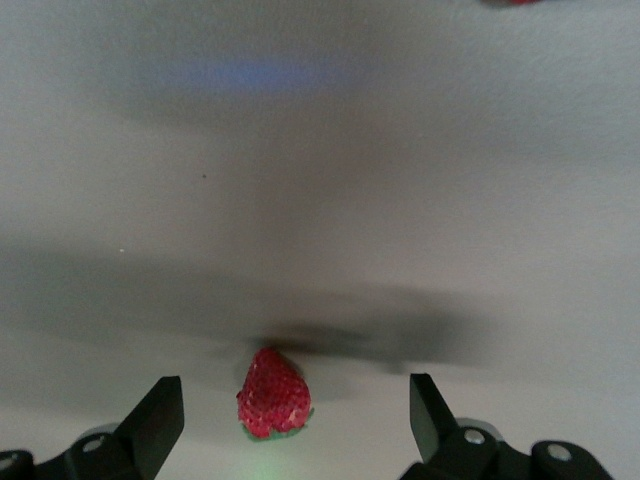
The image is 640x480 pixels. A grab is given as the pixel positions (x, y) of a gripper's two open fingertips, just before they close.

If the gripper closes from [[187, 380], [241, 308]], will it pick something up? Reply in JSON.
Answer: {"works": false, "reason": "misses"}

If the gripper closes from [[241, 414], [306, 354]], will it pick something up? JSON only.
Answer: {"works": true}

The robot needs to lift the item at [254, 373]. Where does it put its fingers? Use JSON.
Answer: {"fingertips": [[217, 376], [334, 403]]}

